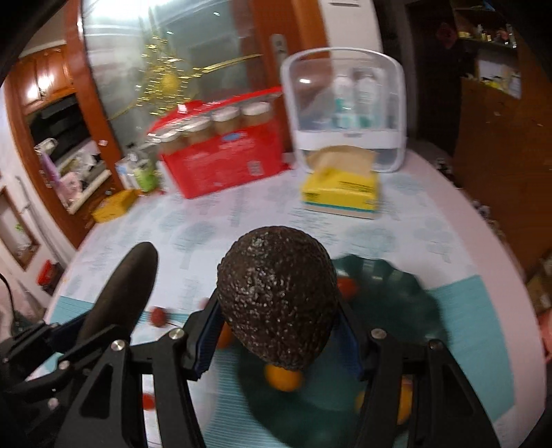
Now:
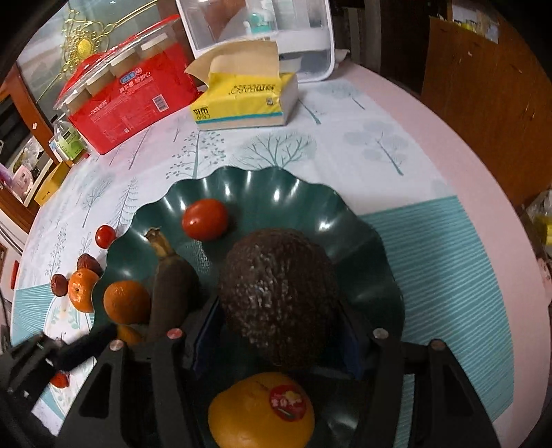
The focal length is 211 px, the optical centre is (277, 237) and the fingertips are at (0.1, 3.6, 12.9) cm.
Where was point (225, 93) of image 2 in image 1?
[334, 186]
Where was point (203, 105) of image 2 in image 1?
[317, 191]
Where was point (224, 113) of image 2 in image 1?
[330, 201]
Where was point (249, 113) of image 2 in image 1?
[350, 206]
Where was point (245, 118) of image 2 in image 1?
[346, 208]
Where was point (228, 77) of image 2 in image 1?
[335, 171]
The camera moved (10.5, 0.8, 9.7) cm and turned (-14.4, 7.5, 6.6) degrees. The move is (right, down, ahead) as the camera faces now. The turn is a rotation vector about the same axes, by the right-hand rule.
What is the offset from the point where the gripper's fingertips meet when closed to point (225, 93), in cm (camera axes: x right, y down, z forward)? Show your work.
In image 1: (334, 186)
Lens distortion: too large to triangulate
Depth by eye ≈ 21.7 cm
Right of the camera ≈ -6.5 cm
Down from the camera ≈ -18.3 cm
Offset = (right, down, depth) - fingertips = (-6.5, -18.3, 21.7) - (0.1, 3.6, 12.9) = (-6.6, -21.9, 8.8) cm
Between the fingers? no
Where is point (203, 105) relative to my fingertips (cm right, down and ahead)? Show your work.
In image 1: (317, 191)
Lens distortion: too large to triangulate
Depth by eye ≈ 23.0 cm
Right of the camera ≈ -9.8 cm
Down from the camera ≈ -17.7 cm
Offset = (right, down, depth) - fingertips = (-9.8, -17.7, 23.0) - (0.1, 3.6, 12.9) = (-9.9, -21.3, 10.1) cm
Between the fingers? no
